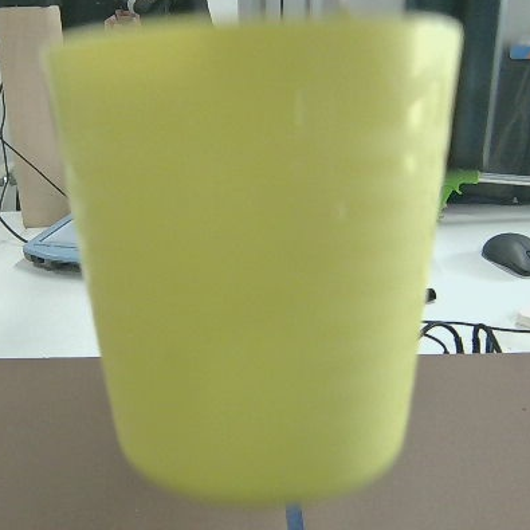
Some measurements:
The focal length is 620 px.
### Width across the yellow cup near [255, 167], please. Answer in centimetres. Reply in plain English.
From the image, the width of the yellow cup near [255, 167] is estimated at 8.6 centimetres.

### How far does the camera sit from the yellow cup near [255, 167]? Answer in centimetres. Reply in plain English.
From the viewpoint of this photo, the yellow cup near [255, 167] is 13.0 centimetres away.

